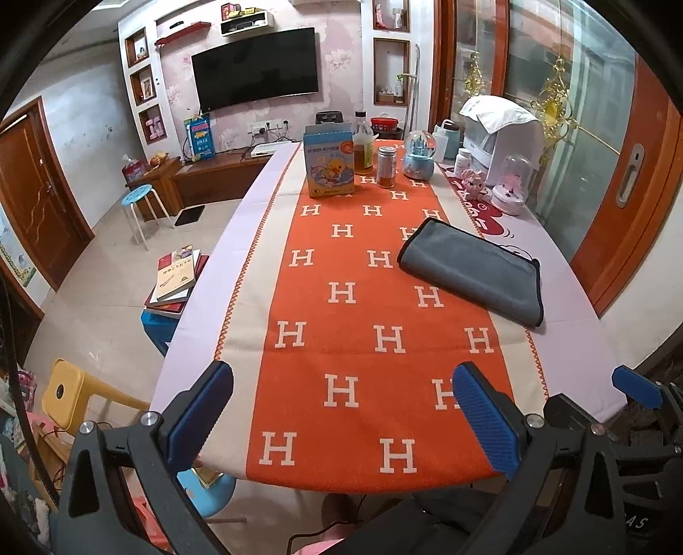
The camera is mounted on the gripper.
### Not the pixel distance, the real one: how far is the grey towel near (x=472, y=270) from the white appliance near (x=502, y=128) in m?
Around 0.489 m.

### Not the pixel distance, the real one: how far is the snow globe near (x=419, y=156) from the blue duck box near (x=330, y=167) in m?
Around 0.286 m.

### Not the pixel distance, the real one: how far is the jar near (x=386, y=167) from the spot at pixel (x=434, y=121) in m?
Around 1.248 m.

